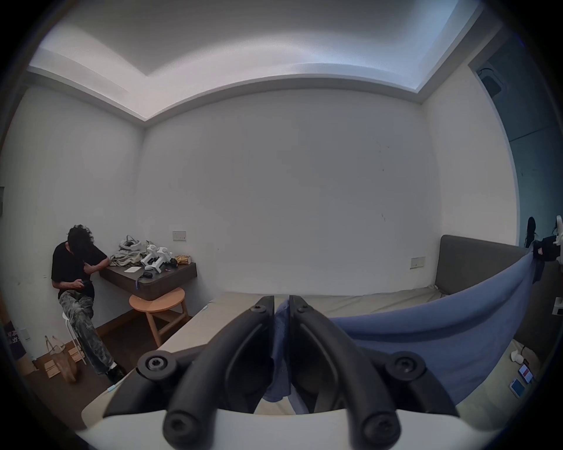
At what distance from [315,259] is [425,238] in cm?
102.5

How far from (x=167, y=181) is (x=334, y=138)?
5.441 feet

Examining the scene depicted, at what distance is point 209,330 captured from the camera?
0.81m

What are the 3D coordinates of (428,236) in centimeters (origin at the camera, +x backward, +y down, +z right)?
(-110.5, 10.0, 130.7)

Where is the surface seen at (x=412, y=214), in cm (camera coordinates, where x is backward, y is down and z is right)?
(-112.6, -9.4, 110.3)

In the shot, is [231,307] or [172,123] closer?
[231,307]

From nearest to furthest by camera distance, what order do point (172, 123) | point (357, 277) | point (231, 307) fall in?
point (231, 307), point (357, 277), point (172, 123)

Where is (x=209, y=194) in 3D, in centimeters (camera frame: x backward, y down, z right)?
(-136.3, -27.4, -63.8)

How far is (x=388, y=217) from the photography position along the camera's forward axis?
1.16 m

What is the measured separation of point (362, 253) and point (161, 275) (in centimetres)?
157.7

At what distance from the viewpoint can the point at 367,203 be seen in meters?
1.19

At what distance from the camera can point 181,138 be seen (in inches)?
54.88

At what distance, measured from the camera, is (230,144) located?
1318 millimetres

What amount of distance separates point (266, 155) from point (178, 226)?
3.514ft

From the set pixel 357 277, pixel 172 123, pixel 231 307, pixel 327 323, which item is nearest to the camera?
pixel 327 323

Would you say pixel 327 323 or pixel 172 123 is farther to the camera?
pixel 172 123

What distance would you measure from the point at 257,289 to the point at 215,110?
1775mm

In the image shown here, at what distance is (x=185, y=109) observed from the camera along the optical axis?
1340 millimetres

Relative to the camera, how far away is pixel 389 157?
1134 mm

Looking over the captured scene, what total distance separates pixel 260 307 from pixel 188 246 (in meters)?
1.60

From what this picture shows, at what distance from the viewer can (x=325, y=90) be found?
1178 mm

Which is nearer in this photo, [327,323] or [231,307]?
[327,323]

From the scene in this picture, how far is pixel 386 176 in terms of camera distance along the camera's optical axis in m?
1.15
